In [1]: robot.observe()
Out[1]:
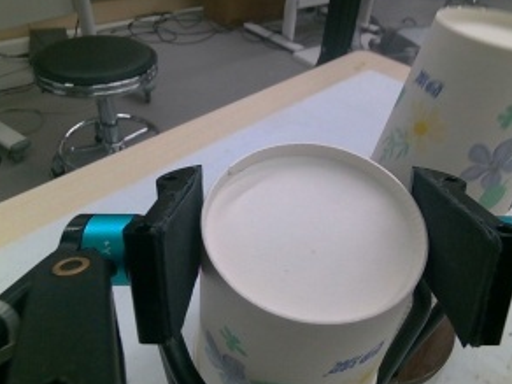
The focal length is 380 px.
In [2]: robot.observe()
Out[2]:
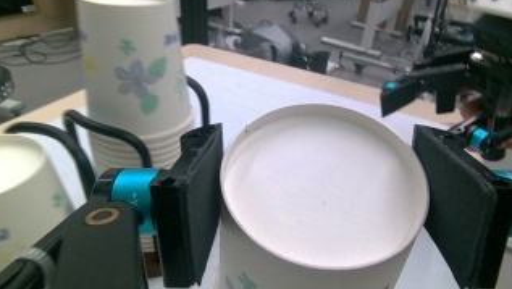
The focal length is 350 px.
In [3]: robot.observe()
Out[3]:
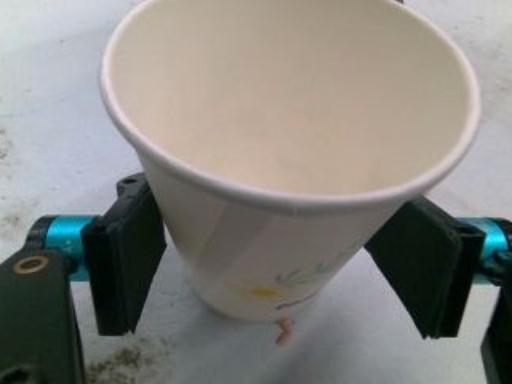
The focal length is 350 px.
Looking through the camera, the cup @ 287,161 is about 4.0 inches away.
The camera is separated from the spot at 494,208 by 6.2 inches.
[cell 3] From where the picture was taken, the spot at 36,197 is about 5.2 inches away.
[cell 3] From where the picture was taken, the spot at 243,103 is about 3.6 inches away.
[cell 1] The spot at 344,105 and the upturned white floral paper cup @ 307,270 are 17.1 inches apart.
